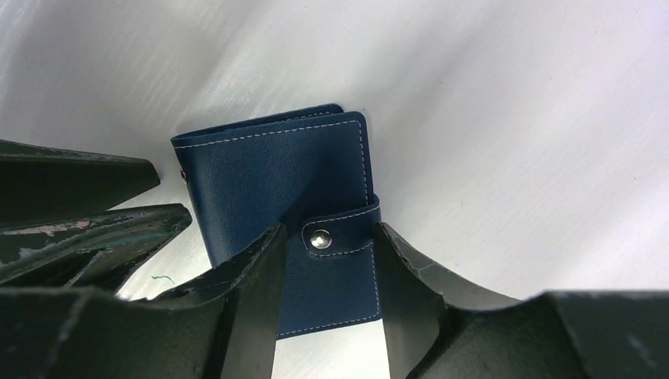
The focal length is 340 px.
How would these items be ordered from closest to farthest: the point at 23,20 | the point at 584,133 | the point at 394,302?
the point at 394,302, the point at 23,20, the point at 584,133

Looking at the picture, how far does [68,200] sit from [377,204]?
0.124m

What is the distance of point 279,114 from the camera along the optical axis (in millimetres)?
147

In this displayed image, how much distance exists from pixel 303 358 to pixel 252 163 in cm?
11.9

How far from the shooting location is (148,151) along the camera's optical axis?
0.147m

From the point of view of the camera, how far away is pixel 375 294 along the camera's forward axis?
0.173 meters

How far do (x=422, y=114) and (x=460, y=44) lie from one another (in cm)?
3.3

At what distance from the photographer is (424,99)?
15.2 cm

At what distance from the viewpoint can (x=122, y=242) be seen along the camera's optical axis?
0.118m

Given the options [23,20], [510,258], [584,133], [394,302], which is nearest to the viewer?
[394,302]

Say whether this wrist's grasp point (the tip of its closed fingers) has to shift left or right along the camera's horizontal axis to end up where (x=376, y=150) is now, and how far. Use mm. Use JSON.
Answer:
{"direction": "right", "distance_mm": 22}

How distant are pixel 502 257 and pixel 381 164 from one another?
88mm

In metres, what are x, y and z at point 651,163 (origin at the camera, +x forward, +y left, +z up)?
(0.174, -0.163, 0.014)

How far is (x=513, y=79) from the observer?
0.153 metres

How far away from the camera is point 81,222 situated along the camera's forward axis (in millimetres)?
107

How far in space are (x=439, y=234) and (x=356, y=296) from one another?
2.08 inches

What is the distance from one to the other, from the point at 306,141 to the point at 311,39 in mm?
41

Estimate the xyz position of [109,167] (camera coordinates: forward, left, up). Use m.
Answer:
(0.133, 0.088, 0.009)

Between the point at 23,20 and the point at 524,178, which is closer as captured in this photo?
the point at 23,20

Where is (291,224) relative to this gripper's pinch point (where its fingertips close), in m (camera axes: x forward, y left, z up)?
(0.007, 0.017, 0.001)

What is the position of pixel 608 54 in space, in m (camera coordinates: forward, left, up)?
(0.153, -0.125, 0.062)

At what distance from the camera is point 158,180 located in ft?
0.498

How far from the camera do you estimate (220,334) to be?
64 mm

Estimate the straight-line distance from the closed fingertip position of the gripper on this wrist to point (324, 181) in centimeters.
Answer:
2.1

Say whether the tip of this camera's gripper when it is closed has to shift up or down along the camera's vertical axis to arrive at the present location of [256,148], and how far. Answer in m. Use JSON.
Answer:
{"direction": "up", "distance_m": 0.035}

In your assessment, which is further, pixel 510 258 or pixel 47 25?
pixel 510 258

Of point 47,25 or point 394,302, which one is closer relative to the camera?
point 394,302
